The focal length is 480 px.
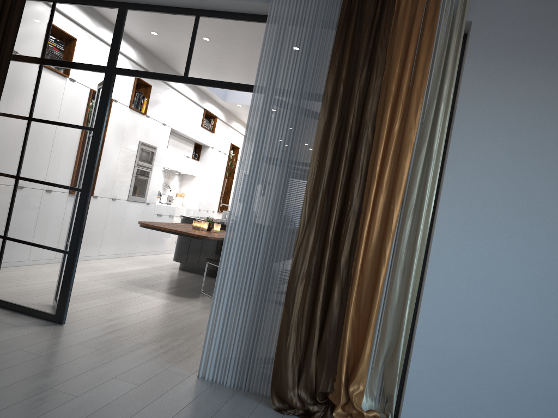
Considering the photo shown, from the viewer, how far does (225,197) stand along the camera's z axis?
12619 mm

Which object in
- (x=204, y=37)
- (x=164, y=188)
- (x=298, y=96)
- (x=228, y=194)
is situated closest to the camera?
(x=298, y=96)

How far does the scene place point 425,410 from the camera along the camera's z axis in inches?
120

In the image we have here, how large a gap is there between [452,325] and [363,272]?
640 millimetres

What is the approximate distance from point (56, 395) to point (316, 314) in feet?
5.11

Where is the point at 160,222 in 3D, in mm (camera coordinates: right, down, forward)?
(-1590, 356, 6482)

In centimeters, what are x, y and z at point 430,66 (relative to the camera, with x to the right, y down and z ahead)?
(99, -85, 315)

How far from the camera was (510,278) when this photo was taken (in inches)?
118

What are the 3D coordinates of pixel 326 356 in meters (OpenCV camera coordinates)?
(0.30, 1.02, 3.08)

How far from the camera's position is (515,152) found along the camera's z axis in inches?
120

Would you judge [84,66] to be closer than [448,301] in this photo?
No

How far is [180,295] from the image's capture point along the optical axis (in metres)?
5.90

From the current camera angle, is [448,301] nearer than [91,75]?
Yes

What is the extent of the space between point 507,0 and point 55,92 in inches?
139

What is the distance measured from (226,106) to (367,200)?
825 centimetres

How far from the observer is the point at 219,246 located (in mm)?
7621

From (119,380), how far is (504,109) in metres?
2.99

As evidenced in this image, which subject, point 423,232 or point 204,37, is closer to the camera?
point 423,232

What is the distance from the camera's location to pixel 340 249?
312 centimetres

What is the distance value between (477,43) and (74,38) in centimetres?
319

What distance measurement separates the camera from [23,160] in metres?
4.13

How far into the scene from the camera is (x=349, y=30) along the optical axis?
3.21m

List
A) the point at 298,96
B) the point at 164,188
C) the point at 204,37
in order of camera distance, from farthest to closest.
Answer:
the point at 164,188 → the point at 204,37 → the point at 298,96
